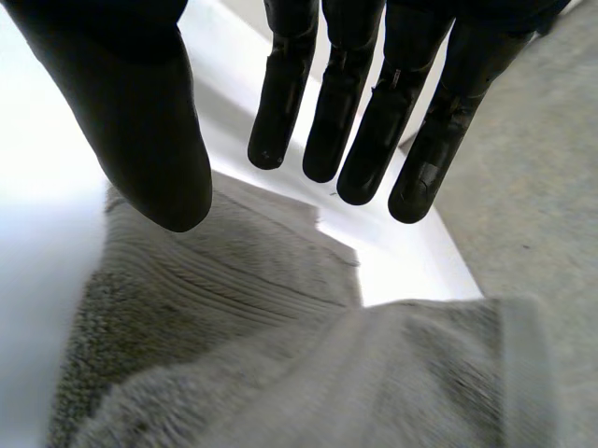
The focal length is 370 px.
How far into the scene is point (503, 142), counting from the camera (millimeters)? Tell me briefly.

Point (503, 142) sits 704 mm from the camera.

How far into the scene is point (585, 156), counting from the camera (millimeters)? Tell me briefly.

Point (585, 156) sits 593 mm from the camera.

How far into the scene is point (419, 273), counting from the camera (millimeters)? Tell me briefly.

Point (419, 273) sits 481 mm from the camera.

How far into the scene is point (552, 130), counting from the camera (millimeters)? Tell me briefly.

Point (552, 130) sits 643 mm from the camera.

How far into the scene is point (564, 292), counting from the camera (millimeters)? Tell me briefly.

Point (564, 292) sits 552 mm from the camera.

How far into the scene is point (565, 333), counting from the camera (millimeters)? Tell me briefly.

Point (565, 333) sits 535 mm from the camera.

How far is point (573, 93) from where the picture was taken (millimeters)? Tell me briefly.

Measured from the camera, point (573, 93) is 639 mm away.

